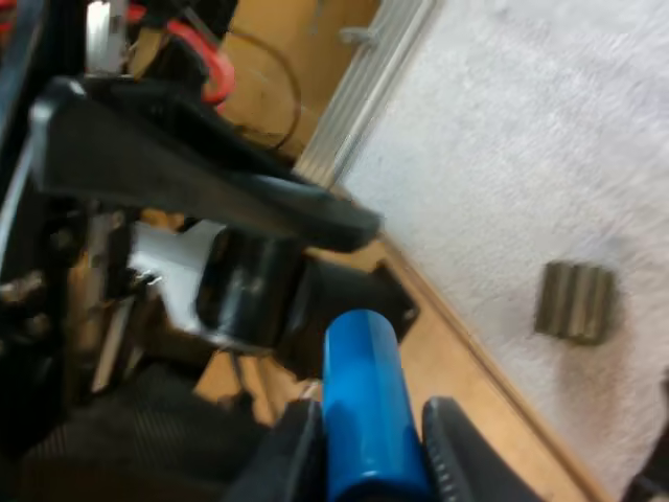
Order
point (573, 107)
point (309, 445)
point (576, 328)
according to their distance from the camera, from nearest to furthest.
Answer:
point (309, 445) → point (576, 328) → point (573, 107)

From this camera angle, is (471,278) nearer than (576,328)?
No

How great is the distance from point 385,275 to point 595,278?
0.213 metres

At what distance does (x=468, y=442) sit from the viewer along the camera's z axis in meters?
0.091

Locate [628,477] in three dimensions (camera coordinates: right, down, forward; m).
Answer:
(0.150, 0.113, 0.336)

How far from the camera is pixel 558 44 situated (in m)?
0.461

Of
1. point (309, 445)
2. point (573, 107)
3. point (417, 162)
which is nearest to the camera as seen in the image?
point (309, 445)

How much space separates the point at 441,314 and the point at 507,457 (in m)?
0.121

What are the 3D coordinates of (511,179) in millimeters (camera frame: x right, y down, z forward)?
(123, -59, 463)

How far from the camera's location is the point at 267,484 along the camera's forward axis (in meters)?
0.078

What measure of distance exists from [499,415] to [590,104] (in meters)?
0.214

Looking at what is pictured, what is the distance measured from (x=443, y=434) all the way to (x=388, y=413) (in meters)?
0.013

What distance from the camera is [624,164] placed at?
1.277ft

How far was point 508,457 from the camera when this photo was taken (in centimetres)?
40.0

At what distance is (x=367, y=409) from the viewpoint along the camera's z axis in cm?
10.5

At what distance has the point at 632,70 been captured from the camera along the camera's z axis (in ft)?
1.321

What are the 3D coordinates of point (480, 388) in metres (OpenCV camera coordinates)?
(0.094, 0.087, 0.434)

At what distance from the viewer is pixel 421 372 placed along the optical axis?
48.5 cm

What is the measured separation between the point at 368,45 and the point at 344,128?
0.088 m

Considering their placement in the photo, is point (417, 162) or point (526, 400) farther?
point (417, 162)

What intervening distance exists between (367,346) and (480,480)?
0.176 feet

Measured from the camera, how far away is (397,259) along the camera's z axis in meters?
0.549

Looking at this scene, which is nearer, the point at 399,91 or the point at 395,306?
the point at 395,306
